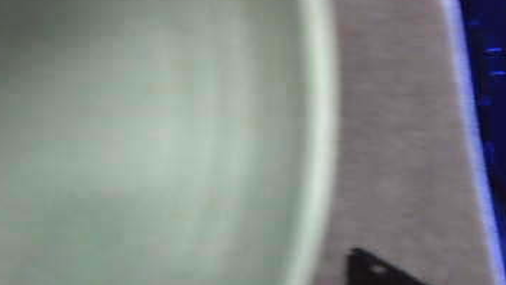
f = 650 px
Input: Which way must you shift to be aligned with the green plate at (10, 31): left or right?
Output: left
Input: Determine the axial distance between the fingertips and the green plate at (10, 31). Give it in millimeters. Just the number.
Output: 25
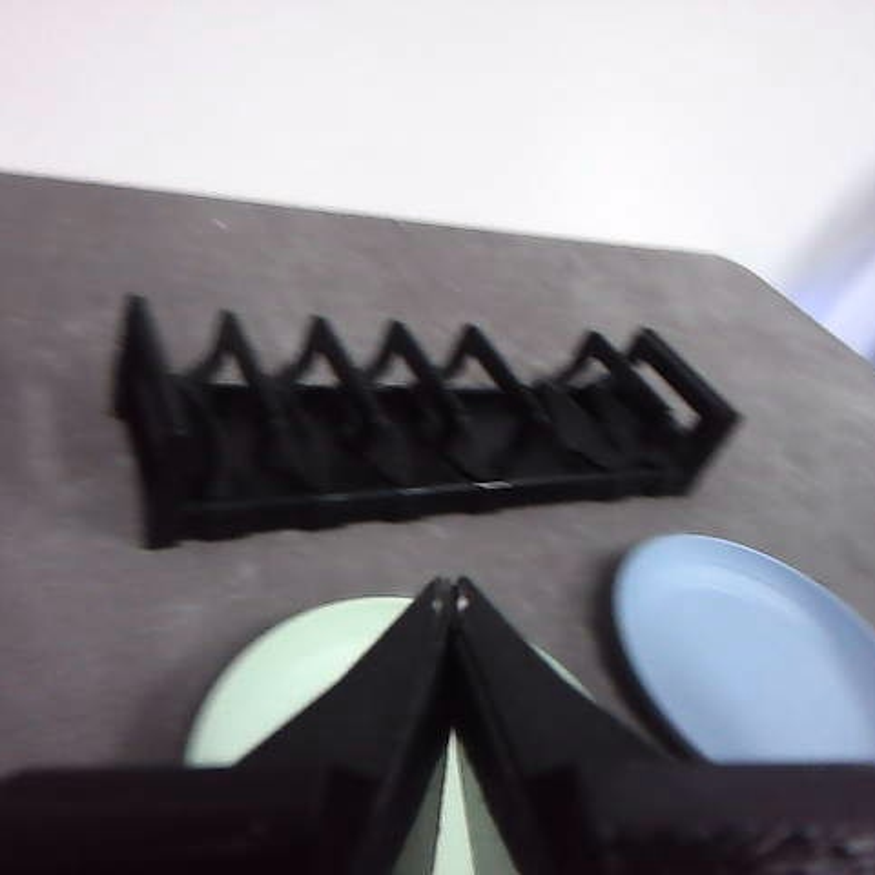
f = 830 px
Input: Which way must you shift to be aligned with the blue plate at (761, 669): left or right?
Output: right
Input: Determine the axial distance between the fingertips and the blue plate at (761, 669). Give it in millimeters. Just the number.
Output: 307
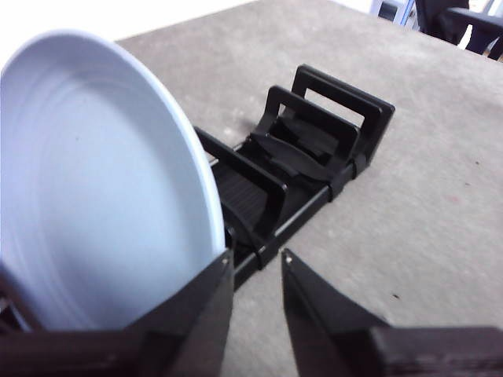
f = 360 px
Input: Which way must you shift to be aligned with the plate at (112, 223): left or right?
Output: left
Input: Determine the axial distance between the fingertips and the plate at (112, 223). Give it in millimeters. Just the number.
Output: 65
